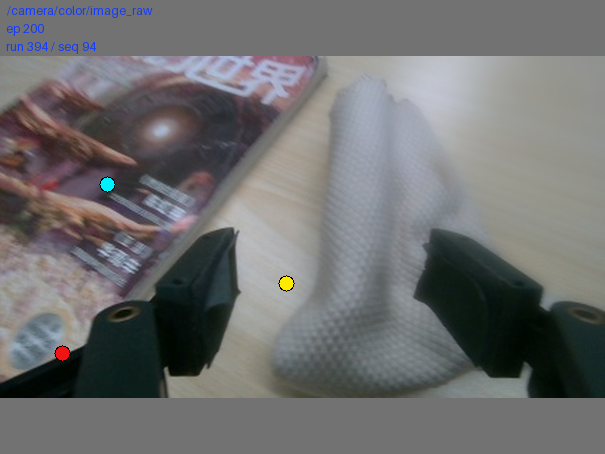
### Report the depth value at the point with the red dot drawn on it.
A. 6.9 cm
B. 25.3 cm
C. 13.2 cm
C

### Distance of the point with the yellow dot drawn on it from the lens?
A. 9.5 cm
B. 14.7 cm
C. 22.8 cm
B

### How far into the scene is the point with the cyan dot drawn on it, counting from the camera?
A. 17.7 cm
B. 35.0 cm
A

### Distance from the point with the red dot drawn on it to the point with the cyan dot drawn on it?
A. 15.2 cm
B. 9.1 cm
B

